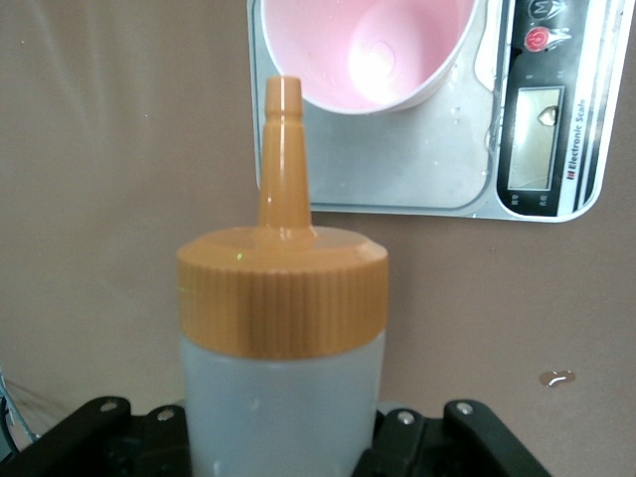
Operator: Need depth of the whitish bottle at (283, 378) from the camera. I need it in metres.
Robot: 0.074 m from the camera.
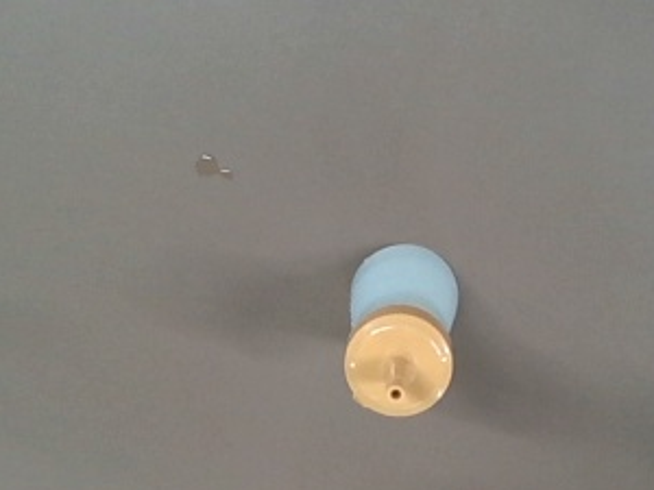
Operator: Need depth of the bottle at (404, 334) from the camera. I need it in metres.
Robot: 0.405 m from the camera.
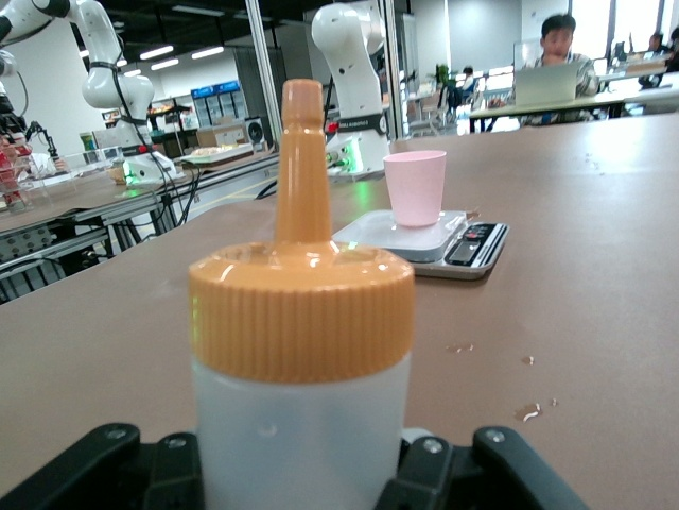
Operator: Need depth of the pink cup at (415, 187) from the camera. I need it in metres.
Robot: 0.480 m from the camera.
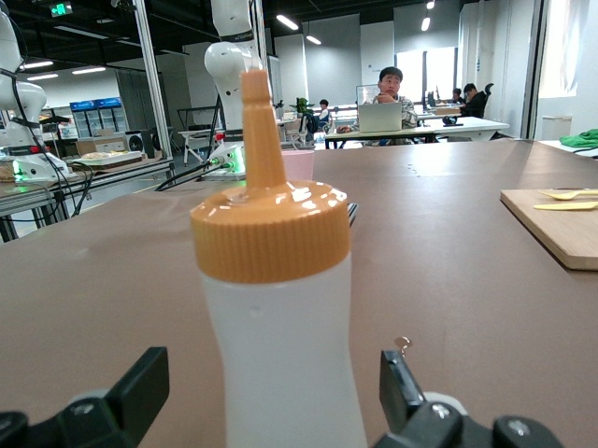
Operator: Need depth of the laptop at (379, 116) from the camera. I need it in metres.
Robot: 2.710 m from the camera.
